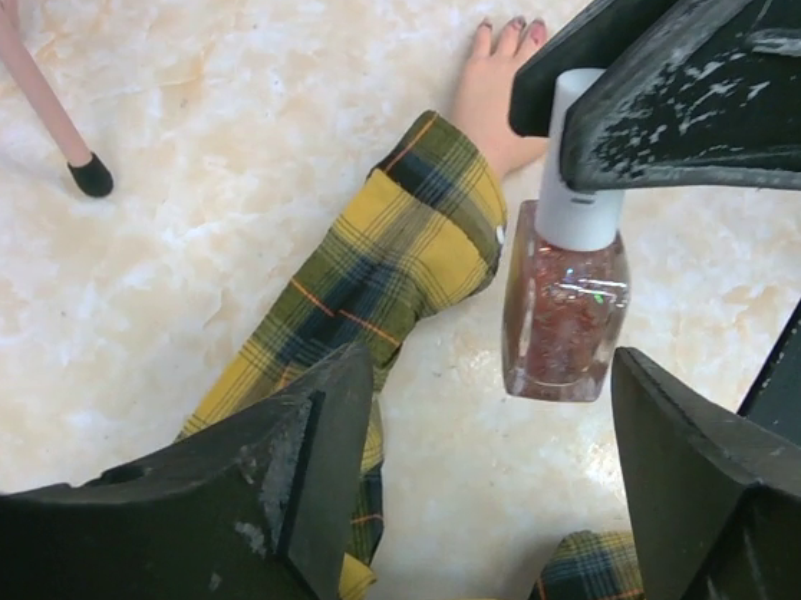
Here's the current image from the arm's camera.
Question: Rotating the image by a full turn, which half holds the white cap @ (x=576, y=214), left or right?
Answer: right

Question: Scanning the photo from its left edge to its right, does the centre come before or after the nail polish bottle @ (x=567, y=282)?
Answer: before

